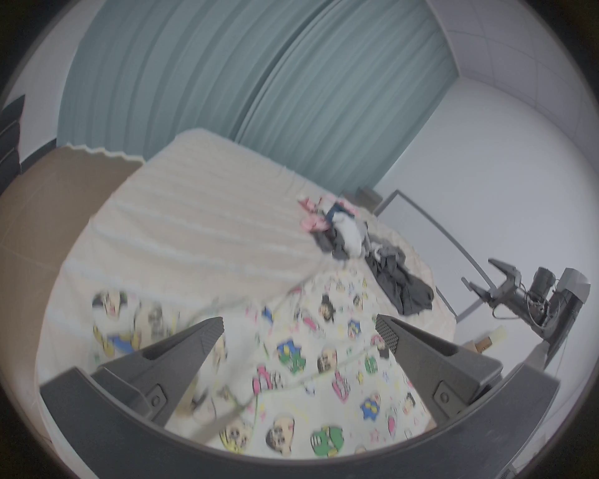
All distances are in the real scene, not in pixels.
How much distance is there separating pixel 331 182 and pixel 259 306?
1730 millimetres

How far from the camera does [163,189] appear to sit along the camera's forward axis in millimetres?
303

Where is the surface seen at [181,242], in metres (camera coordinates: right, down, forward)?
(-0.208, 0.006, 0.247)

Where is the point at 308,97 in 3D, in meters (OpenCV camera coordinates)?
(0.072, -1.108, 1.013)

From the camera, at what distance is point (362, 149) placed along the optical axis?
151.7cm

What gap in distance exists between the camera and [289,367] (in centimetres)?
18.6

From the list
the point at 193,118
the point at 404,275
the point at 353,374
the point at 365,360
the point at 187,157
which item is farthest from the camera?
the point at 193,118

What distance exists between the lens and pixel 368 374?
236 millimetres

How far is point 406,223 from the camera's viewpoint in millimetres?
1548

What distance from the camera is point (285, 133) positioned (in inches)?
47.02

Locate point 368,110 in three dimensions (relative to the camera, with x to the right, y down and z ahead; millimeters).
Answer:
(656, -1215, 1204)

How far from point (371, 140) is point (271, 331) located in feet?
6.194

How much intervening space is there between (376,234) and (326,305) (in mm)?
1022

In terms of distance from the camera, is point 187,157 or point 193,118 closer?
point 187,157

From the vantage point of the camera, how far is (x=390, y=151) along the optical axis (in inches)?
63.81

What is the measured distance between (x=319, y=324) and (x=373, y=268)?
460 mm

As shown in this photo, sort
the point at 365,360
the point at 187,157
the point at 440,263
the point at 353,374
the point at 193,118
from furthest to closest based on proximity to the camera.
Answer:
the point at 440,263 > the point at 193,118 > the point at 187,157 > the point at 365,360 > the point at 353,374

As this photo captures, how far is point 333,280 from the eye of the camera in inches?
15.19

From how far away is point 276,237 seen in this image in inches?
16.76

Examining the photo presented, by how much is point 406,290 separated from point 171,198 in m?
0.832

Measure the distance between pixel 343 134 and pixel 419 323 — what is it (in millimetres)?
1567

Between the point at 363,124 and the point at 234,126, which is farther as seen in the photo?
the point at 363,124

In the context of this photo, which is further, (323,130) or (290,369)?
(323,130)
